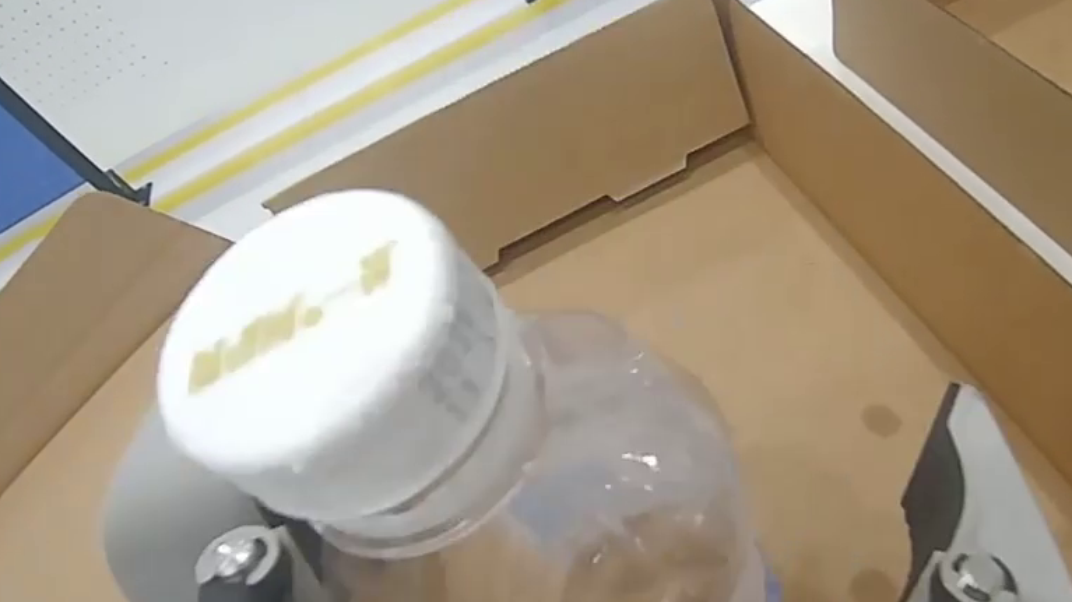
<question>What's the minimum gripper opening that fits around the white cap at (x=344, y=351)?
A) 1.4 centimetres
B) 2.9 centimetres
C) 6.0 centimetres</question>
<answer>B</answer>
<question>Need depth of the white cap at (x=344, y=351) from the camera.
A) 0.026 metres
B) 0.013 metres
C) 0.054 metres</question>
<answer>C</answer>
